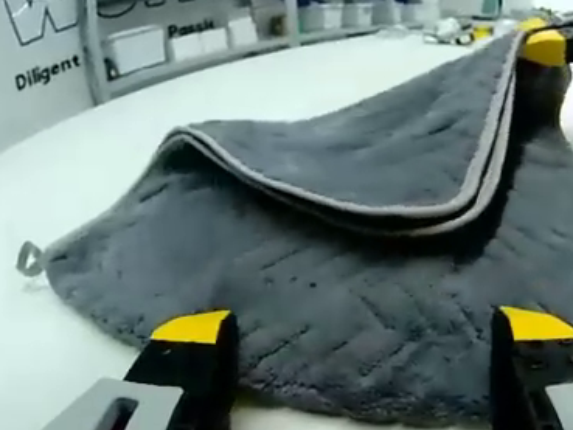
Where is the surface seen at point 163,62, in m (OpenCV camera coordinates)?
(-0.912, -1.009, 2.038)

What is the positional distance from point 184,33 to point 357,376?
9.336ft

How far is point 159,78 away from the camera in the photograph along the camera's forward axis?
215.7 centimetres

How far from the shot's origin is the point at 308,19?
2810 mm

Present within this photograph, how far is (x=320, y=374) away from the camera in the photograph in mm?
108

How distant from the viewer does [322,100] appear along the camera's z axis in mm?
425

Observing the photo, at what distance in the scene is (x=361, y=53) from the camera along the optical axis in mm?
780

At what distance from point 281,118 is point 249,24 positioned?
243.7 cm

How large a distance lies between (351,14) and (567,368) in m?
3.545

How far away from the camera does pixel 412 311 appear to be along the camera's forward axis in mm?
114

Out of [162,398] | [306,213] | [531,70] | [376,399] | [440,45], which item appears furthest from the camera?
[440,45]

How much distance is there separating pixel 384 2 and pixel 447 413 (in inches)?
157.01

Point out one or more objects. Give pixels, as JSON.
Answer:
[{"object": "grey towel", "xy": [368, 266]}]

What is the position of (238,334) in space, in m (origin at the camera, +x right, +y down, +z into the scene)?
(-0.020, 0.046, 0.121)

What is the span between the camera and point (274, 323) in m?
0.126

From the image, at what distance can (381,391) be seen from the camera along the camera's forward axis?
98mm

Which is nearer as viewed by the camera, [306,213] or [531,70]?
[306,213]

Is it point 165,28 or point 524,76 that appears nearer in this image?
point 524,76
